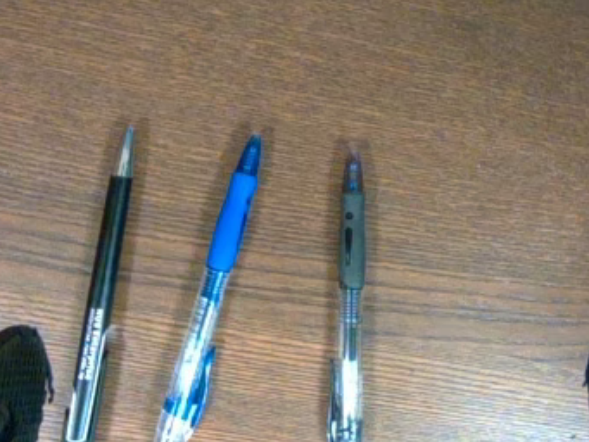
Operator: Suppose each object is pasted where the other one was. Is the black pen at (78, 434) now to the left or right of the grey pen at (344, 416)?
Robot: Right.
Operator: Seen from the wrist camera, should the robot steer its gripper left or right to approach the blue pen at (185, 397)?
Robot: Left.
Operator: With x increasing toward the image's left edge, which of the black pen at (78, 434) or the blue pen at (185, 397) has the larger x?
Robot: The black pen.
